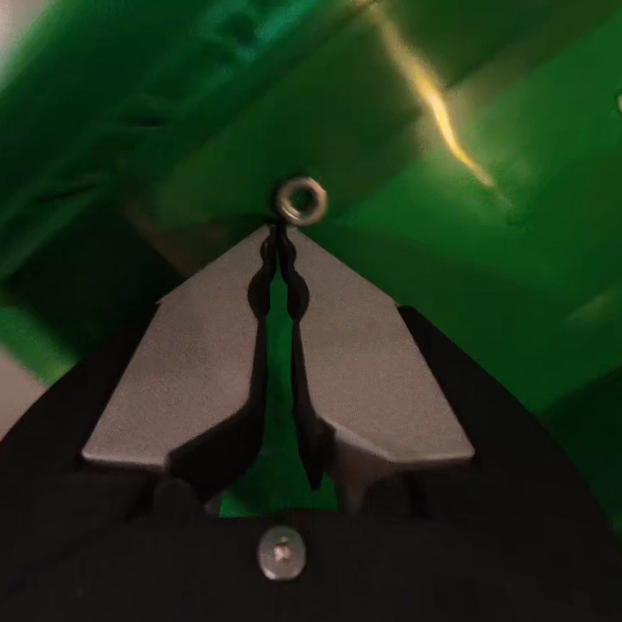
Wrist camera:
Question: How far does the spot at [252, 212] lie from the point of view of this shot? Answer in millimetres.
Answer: Estimated at 148 mm.

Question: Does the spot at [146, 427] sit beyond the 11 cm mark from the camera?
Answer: No.

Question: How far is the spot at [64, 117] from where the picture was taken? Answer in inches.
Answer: Roughly 2.2 in.

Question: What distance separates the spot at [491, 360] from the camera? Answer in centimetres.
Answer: Its depth is about 18.3 cm.

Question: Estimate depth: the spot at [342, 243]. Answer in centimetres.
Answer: 15.6 cm.

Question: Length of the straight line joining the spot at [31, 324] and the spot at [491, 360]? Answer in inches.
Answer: They're about 6.7 in apart.

